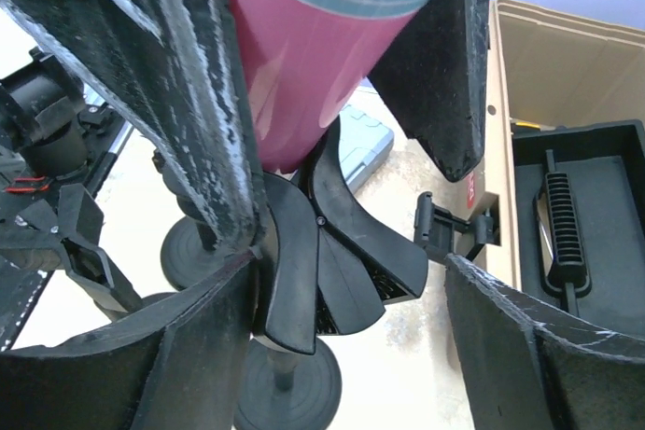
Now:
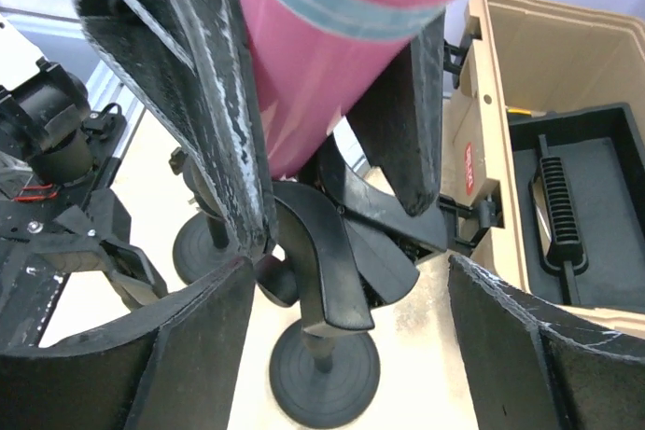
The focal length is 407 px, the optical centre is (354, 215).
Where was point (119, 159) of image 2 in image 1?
[115, 155]
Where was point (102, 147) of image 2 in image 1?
[98, 142]
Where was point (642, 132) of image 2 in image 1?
out of view
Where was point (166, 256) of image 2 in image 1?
[154, 257]
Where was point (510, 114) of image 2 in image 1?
[516, 127]
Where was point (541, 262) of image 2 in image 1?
[542, 282]
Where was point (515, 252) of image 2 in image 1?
[511, 270]
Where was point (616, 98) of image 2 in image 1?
[628, 115]
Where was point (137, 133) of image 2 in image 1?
[134, 130]
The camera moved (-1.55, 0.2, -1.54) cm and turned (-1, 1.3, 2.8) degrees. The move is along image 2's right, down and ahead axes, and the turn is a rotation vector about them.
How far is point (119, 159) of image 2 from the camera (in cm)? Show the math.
Match in image 1: (115, 155)
Lens distortion: small
Without the rotation = (115, 155) rotated by (1, -1.3, -2.8) degrees = (99, 159)
Parallax in x = 99 − 119 = -20 px
Pixels from centre = 99 − 354 = -255 px
Depth = (focal length × move right − pixels from centre × move ahead) / parallax = (407 × (-1.55) − (-255) × (-1.54)) / (-20) = (-630.85 − 392.7) / (-20) = -1023.55 / (-20) = 51.2 cm
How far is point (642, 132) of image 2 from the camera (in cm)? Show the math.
Match in image 1: out of view, so can't triangulate
Depth by eye ≈ 48.0 cm
